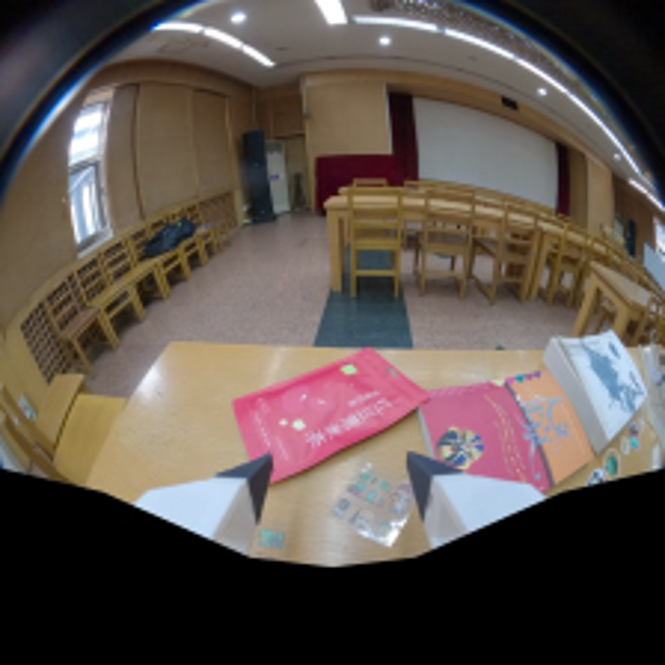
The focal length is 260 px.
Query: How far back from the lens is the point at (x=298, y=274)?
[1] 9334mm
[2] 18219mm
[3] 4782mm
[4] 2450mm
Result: 4
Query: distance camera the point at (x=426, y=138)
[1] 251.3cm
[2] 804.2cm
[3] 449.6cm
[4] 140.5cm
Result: 3
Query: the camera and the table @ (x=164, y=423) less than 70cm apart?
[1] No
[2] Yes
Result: 2
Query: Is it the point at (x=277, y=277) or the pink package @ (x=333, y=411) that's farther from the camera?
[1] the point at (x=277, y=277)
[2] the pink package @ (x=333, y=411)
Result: 1
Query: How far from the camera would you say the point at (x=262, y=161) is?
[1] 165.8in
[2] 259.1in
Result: 1
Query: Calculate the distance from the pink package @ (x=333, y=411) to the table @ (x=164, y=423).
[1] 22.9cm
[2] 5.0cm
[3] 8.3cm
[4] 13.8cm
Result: 1
